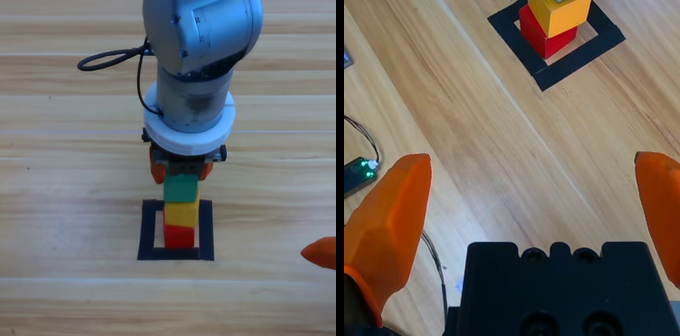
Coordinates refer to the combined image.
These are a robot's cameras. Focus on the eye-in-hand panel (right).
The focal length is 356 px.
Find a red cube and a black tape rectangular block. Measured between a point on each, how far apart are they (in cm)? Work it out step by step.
Red cube: at (543, 38), depth ~ 32.3 cm
Black tape rectangular block: at (570, 64), depth ~ 35.4 cm
Offset across the image ~ 3.3 cm
Depth offset = 35.4 - 32.3 = 3.1 cm
Distance = sqrt(offset across the image**2 + depth offset**2) = sqrt(3.3**2 + 3.1**2) = 4.5 cm
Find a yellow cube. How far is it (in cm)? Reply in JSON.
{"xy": [559, 6], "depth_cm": 28.0}
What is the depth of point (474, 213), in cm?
32.2
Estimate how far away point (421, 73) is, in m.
0.360
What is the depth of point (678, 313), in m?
0.073
